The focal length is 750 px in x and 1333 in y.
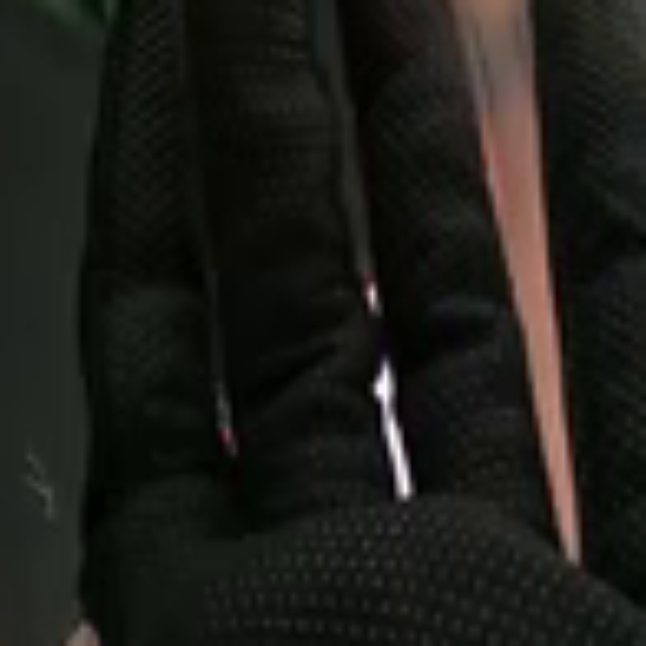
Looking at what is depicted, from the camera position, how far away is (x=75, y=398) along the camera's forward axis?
19.0cm

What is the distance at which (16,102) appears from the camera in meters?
0.19

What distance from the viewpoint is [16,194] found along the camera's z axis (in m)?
0.19

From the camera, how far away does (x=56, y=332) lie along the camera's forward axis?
189 millimetres

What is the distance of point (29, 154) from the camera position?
0.19 metres

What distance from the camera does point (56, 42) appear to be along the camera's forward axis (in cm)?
20.4
